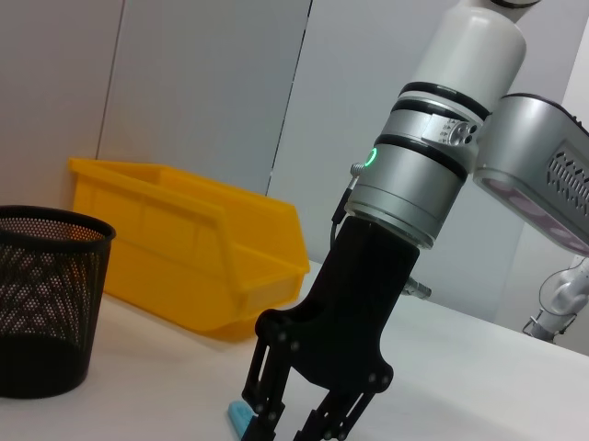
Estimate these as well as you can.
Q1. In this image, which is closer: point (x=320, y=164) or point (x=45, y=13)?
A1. point (x=45, y=13)

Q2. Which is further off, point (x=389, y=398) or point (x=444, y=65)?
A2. point (x=389, y=398)

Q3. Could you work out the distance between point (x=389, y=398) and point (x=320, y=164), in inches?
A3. 19.9 inches

